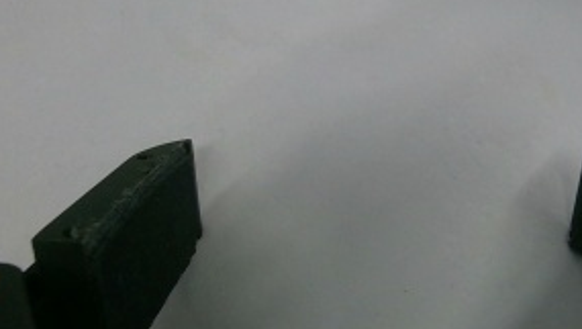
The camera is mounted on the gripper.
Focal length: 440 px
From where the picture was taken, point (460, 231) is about 3.9in away.
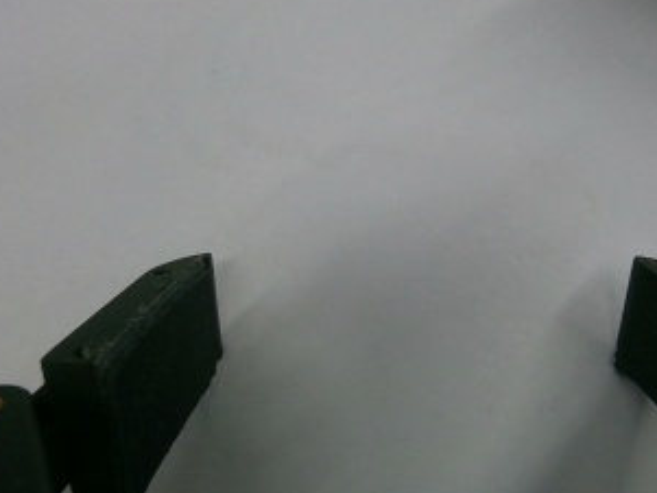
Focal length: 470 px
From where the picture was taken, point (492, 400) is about 3.8in away.
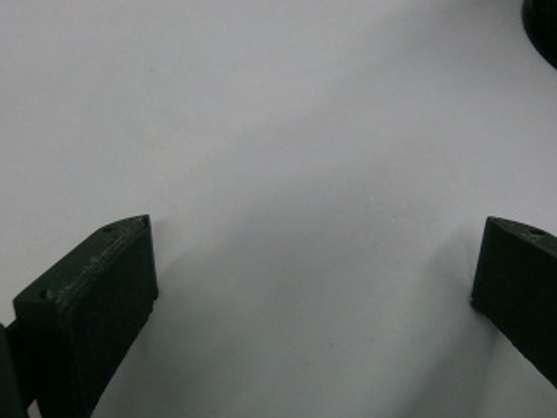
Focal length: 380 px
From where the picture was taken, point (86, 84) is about 5.5in away.
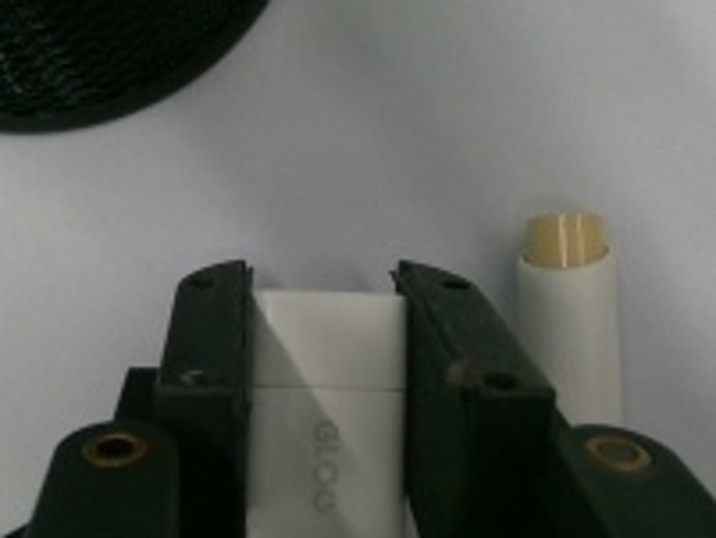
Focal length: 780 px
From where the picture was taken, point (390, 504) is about 3.3in away.
